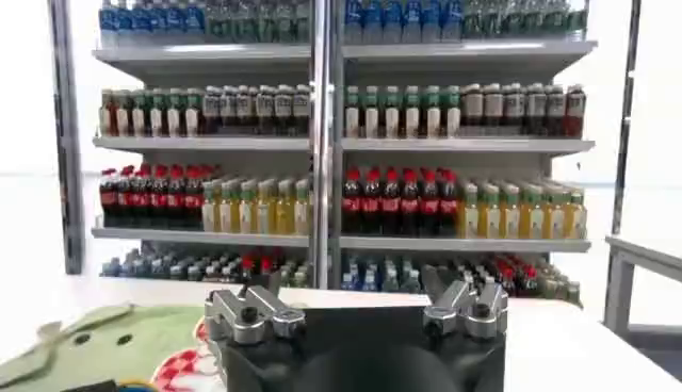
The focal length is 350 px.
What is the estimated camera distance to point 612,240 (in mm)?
1075

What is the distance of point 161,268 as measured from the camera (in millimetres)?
1382

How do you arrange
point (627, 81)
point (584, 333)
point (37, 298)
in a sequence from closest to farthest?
1. point (584, 333)
2. point (37, 298)
3. point (627, 81)

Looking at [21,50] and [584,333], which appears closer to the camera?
[584,333]

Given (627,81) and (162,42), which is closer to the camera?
(627,81)

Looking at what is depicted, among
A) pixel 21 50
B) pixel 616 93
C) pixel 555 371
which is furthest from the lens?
pixel 21 50

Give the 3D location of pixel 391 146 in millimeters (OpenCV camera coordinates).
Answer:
(167, -205, 1275)

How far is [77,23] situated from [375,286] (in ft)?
7.21

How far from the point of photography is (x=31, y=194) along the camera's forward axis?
2.08m

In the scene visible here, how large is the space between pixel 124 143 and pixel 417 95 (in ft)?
3.76

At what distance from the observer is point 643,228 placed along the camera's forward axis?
171.6cm

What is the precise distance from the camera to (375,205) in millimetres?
1311

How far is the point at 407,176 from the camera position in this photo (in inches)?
52.46

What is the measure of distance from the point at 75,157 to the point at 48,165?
0.573 feet

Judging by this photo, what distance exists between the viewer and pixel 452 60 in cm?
132.5

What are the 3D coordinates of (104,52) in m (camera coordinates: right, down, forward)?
(-0.944, -0.590, 1.370)

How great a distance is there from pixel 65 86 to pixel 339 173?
1.79 meters

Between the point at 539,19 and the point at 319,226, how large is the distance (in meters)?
1.08

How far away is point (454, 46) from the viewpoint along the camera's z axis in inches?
49.42

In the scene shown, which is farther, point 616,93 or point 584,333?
point 616,93

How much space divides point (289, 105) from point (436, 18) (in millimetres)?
630

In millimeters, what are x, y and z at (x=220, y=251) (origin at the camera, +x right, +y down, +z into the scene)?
(-567, 220, 1595)

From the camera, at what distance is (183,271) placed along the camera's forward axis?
1401mm
